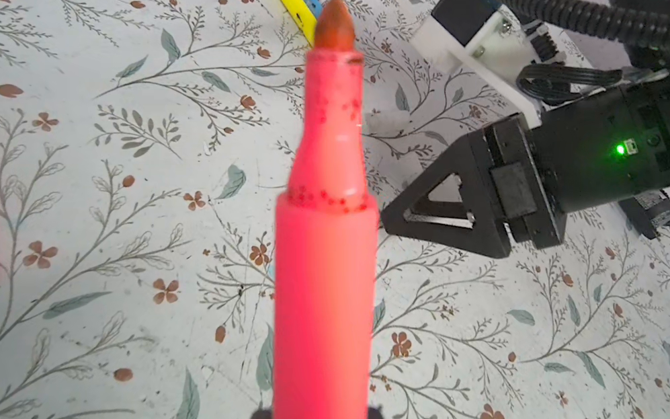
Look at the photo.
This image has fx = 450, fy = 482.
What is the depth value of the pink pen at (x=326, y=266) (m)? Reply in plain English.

The camera is 0.064 metres from the pink pen at (x=326, y=266).

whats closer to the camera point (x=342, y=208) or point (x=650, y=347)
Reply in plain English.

Point (x=342, y=208) is in front.

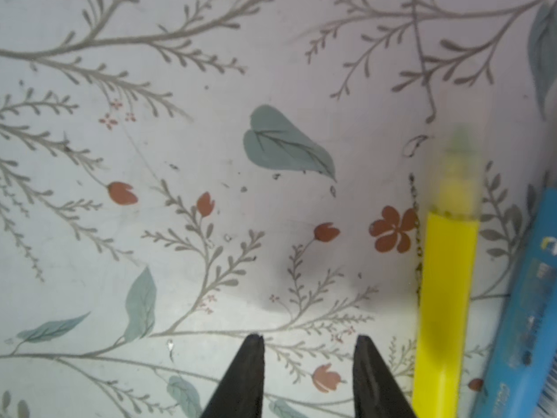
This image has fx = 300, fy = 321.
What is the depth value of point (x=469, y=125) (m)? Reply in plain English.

The camera is 0.088 metres from point (x=469, y=125).

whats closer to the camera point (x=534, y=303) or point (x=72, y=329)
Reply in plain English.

Point (x=534, y=303) is in front.

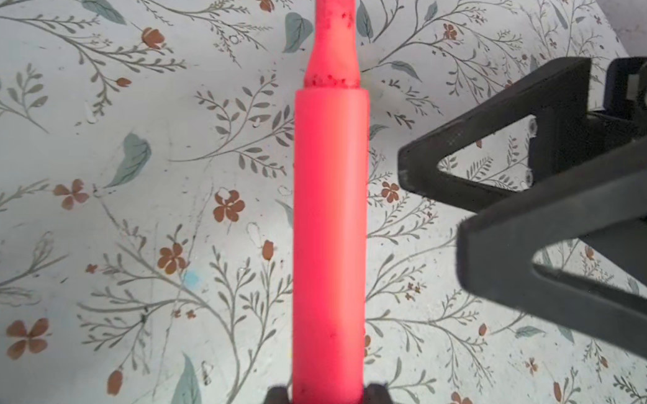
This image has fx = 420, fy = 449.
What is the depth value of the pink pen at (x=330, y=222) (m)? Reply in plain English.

The camera is 0.081 metres from the pink pen at (x=330, y=222).

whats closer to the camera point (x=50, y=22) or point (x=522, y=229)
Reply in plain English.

Point (x=522, y=229) is in front.

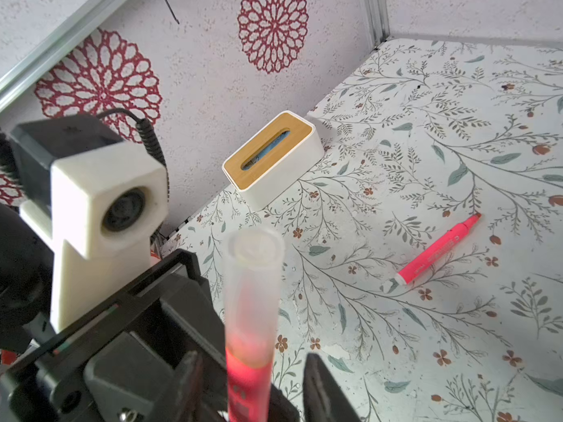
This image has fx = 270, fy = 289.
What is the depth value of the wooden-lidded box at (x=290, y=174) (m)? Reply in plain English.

The camera is 0.513 metres from the wooden-lidded box at (x=290, y=174).

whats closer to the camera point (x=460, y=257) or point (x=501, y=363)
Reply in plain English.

Point (x=501, y=363) is in front.

